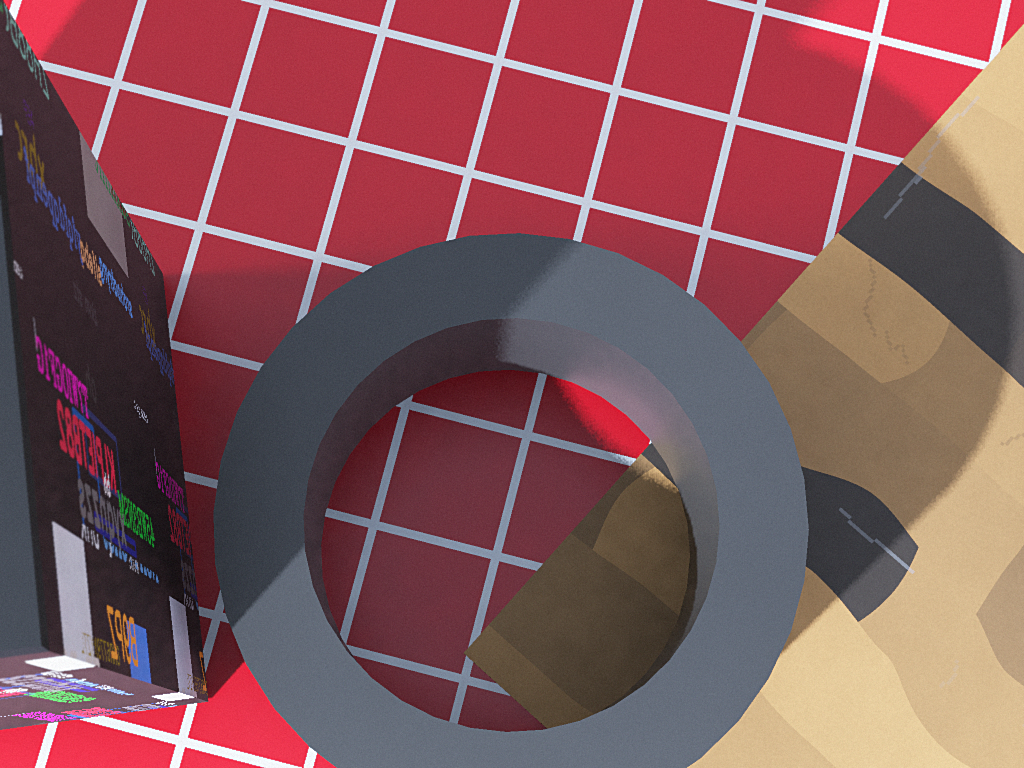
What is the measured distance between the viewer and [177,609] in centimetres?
37.7

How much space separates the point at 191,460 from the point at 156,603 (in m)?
0.071

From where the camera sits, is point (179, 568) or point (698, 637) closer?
point (698, 637)

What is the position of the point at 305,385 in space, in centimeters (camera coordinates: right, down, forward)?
(-3.8, 0.0, 37.1)

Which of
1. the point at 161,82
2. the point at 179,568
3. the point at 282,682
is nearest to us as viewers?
the point at 282,682

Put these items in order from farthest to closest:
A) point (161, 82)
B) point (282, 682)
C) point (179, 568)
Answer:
point (161, 82), point (179, 568), point (282, 682)

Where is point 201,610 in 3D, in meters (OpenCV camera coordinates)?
(-0.063, 0.046, 0.411)

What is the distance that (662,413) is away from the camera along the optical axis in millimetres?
391

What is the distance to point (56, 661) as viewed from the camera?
0.866 ft

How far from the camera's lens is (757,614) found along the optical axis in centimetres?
36.5

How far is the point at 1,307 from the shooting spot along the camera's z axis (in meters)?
0.256

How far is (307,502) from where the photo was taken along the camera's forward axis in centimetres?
37.1

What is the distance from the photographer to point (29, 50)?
29.1 cm

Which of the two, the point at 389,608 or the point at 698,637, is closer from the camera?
the point at 698,637

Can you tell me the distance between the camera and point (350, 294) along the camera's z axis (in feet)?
1.229

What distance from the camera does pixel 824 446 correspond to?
0.420 m

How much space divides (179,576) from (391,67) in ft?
0.400

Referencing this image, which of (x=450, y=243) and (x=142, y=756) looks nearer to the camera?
(x=450, y=243)

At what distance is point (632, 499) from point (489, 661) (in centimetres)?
4.5

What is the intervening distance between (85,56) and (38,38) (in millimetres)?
11

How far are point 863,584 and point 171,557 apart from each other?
0.142 m

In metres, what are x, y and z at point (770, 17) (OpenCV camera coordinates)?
(0.056, -0.080, 0.439)

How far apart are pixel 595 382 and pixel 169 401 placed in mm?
86
